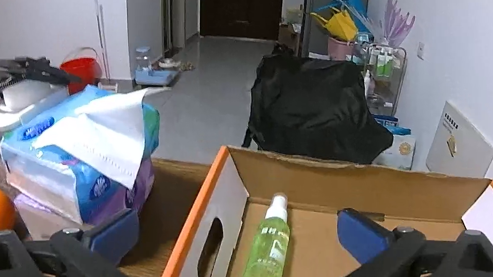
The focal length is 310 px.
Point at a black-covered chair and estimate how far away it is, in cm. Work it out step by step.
Location: (311, 110)
Edge pixels: (250, 94), (373, 115)
Apparent size = sqrt((373 - 250)**2 + (115 - 94)**2) = 125 px
Real size ~ 51.7 cm
Depth = focal length * real size / apparent size = 310 * 51.7 / 125 = 128.2 cm
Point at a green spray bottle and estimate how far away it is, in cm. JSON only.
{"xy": [268, 248], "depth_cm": 25.6}
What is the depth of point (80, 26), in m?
2.329
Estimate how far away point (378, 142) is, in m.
1.088
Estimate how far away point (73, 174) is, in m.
0.203
